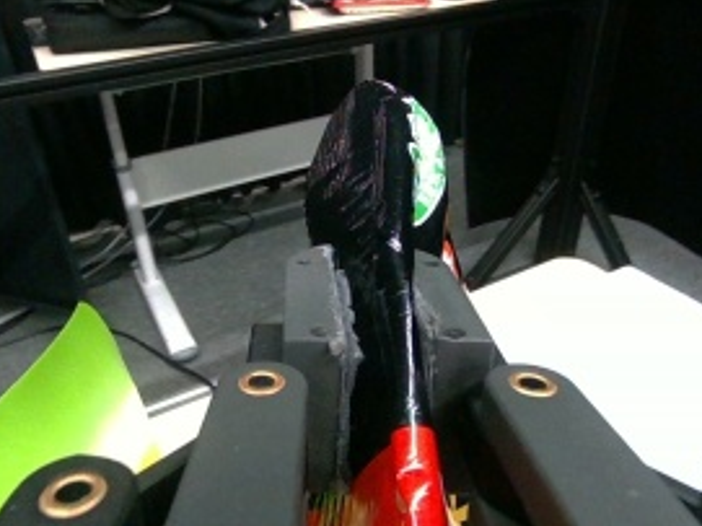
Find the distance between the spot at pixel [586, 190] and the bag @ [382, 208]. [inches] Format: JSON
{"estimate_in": 59.1}

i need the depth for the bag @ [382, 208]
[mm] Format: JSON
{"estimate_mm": 110}

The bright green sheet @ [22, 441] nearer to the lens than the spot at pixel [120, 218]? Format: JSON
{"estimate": true}

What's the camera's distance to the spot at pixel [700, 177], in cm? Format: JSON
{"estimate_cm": 130.5}

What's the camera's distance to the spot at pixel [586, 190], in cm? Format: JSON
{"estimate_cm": 147.7}

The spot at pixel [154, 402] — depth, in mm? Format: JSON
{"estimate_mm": 1282}

